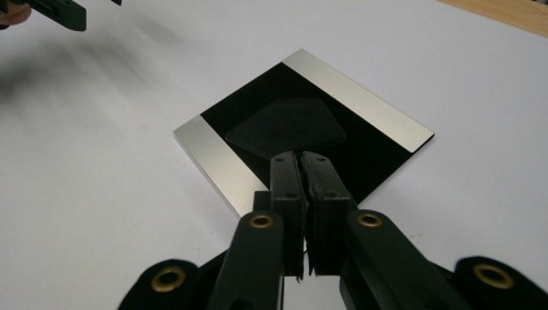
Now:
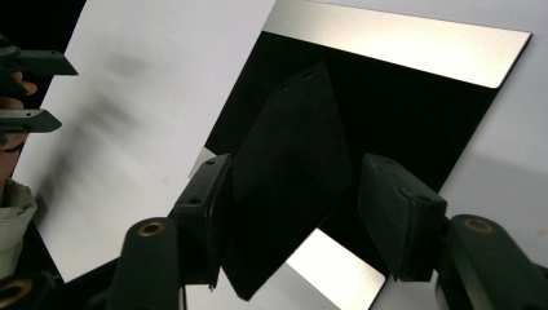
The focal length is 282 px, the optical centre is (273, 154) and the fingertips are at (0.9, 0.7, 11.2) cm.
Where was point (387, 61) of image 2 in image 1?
[358, 115]
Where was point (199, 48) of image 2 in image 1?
[226, 49]
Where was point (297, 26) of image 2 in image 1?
[308, 71]
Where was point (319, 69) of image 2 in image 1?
[318, 101]
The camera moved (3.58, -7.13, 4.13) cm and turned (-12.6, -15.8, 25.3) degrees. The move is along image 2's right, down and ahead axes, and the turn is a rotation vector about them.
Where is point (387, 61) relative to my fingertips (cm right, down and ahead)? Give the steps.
In image 1: (358, 115)
Lens distortion: small
With the camera's turn undone = (358, 115) rotated by (12.6, 15.8, -25.3) degrees = (414, -19)
Parallax in y = -19 − 61 = -80 px
Pixels from centre = -19 − 154 = -173 px
Depth = (focal length × move down − pixels from centre × move ahead) / parallax = (282 × (-7.13) − (-173) × 4.13) / (-80) = (-2010.66 − (-714.49)) / (-80) = -1296.17 / (-80) = 16.2 cm
Right of the camera = (x − centre x) × depth / focal length = (387 − 273) × 16.2 / 282 = 6.5 cm
Down from the camera = (y − centre y) × depth / focal length = (61 − 154) × 16.2 / 282 = -5.3 cm
Offset = (right, down, depth) − fingertips = (6.5, -5.3, 16.2) − (0.9, 0.7, 11.2) = (5.6, -6.0, 5.0) cm
Would the fingertips close on that exact spot? no
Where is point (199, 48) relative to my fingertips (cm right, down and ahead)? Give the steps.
In image 1: (226, 49)
Lens distortion: small
With the camera's turn undone = (226, 49) rotated by (12.6, 15.8, -25.3) degrees = (244, -6)
Parallax in y = -6 − 48 = -54 px
Pixels from centre = -6 − 154 = -160 px
Depth = (focal length × move down − pixels from centre × move ahead) / parallax = (282 × (-7.13) − (-160) × 4.13) / (-54) = (-2010.66 − (-660.8)) / (-54) = -1349.86 / (-54) = 25.0 cm
Right of the camera = (x − centre x) × depth / focal length = (199 − 273) × 25.0 / 282 = -6.6 cm
Down from the camera = (y − centre y) × depth / focal length = (48 − 154) × 25.0 / 282 = -9.4 cm
Offset = (right, down, depth) − fingertips = (-6.6, -9.4, 25.0) − (0.9, 0.7, 11.2) = (-7.5, -10.1, 13.8) cm
Would the fingertips close on that exact spot? no
